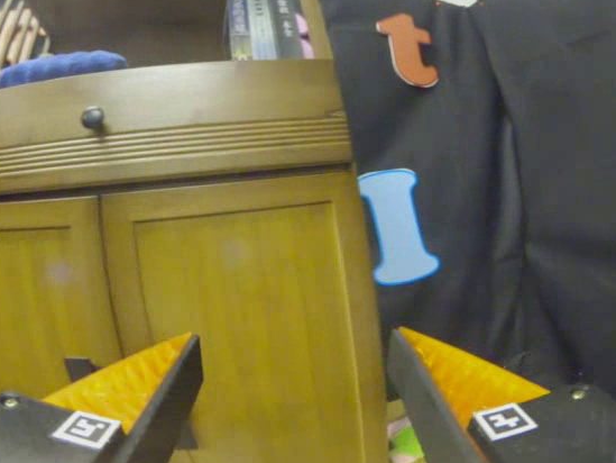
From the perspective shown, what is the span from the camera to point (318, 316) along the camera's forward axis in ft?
1.221

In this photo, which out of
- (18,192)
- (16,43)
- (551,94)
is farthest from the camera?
(551,94)

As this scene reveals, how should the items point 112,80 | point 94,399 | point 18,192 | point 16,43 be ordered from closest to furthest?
point 94,399 < point 18,192 < point 112,80 < point 16,43

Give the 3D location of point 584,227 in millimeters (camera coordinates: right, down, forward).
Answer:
(752, 19, 770)

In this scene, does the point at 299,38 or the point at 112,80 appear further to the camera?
the point at 299,38

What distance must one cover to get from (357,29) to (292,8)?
481mm

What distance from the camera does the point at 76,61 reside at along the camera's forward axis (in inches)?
13.16

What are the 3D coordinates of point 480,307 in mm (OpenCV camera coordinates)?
(483, 253, 911)

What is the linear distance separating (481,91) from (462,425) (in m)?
1.146

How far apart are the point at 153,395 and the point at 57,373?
0.319m

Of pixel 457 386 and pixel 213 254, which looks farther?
pixel 213 254

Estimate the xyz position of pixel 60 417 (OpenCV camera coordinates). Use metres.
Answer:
(-0.066, 0.062, 0.069)

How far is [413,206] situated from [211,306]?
25.80 inches

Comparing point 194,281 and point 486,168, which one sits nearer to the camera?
point 194,281

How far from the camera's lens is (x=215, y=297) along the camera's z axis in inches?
13.67

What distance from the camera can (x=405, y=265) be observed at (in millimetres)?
843

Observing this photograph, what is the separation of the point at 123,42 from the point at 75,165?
61.8 cm

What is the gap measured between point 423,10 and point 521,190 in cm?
76.2

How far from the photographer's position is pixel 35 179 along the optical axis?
0.968 ft

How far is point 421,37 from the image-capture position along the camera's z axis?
943 mm

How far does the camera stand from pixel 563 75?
76.9cm

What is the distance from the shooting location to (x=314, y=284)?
1.223ft

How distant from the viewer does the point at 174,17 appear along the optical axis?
2.208 ft
